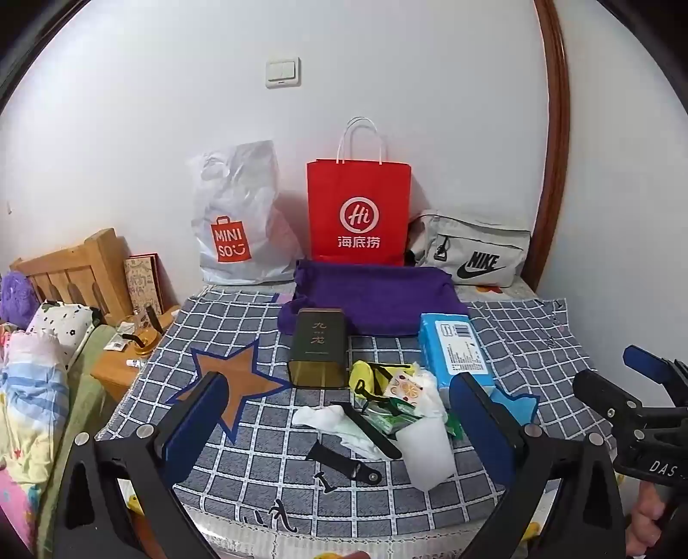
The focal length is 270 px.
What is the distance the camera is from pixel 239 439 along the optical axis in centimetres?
29.2

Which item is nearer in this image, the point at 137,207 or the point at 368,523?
the point at 368,523

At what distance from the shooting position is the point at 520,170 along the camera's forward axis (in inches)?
23.01

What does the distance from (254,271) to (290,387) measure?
29.7 centimetres

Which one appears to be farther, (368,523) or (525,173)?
(525,173)

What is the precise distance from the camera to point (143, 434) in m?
0.06

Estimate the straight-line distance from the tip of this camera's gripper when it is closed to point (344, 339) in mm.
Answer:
249

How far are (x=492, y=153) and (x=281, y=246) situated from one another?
2.069 ft

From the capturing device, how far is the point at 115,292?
0.68 metres

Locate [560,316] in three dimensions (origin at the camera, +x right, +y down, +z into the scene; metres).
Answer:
(0.596, 0.046, 0.527)

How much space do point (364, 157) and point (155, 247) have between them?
721 mm

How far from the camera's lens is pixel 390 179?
0.52 m

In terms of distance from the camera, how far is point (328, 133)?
0.57 m

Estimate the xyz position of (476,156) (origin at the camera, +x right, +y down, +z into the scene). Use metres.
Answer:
(0.375, -0.393, 0.580)

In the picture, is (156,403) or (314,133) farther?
(314,133)

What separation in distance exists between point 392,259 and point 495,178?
410 mm

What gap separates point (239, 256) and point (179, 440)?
1.690 feet

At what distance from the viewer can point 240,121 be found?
53.5 cm

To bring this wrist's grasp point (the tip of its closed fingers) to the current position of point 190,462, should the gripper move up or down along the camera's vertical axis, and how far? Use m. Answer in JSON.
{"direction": "down", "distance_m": 0.022}

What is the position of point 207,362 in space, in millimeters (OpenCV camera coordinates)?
(-224, 106, 398)

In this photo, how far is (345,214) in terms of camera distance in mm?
568

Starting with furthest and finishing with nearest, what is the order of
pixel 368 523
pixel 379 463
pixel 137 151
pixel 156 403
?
pixel 137 151, pixel 156 403, pixel 379 463, pixel 368 523

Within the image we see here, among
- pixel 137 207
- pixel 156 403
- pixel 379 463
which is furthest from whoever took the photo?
pixel 137 207

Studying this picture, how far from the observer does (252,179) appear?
45.6 centimetres

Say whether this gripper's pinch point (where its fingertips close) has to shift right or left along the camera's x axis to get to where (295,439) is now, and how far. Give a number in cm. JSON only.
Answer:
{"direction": "left", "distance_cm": 5.7}

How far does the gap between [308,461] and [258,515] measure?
9.5cm

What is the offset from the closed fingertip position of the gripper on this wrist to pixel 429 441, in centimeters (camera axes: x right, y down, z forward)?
(9.8, 12.2, 11.8)
